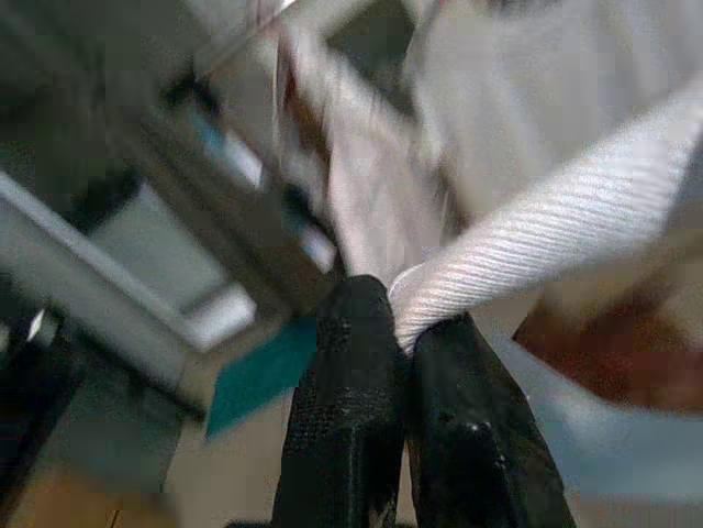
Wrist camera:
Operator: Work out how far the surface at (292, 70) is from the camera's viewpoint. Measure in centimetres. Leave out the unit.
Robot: 44.3
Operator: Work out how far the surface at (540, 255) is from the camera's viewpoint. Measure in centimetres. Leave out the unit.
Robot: 6.4
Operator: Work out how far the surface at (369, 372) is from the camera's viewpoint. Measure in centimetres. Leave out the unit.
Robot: 6.2
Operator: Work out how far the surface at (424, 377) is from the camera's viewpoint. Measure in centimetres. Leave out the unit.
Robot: 6.3
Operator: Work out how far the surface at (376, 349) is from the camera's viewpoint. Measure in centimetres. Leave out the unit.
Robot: 6.5
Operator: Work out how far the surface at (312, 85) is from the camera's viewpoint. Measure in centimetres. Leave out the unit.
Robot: 44.2
